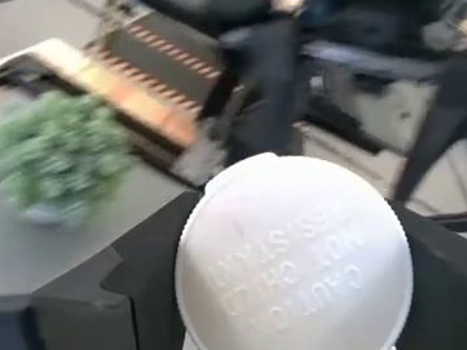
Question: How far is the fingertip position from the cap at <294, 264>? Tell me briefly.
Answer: The cap at <294, 264> sits 34 millimetres from the gripper's fingertips.

